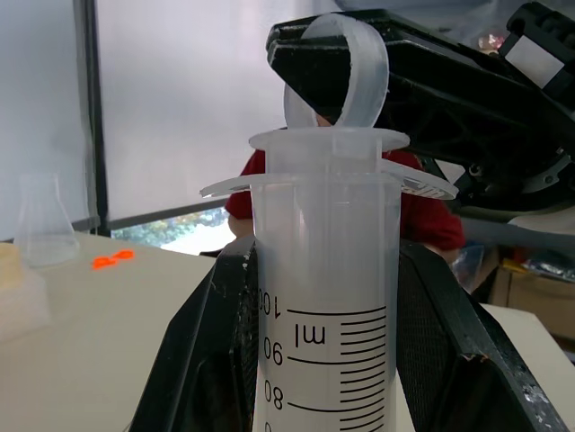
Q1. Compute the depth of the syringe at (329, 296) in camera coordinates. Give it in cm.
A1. approximately 7.7 centimetres

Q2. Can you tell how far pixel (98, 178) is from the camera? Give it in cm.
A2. approximately 85.1 centimetres

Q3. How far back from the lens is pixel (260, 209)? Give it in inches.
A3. approximately 3.4 inches

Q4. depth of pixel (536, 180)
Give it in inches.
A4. approximately 4.4 inches

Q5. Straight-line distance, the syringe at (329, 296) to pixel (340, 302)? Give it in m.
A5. approximately 0.003 metres

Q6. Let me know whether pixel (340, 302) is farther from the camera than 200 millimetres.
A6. no

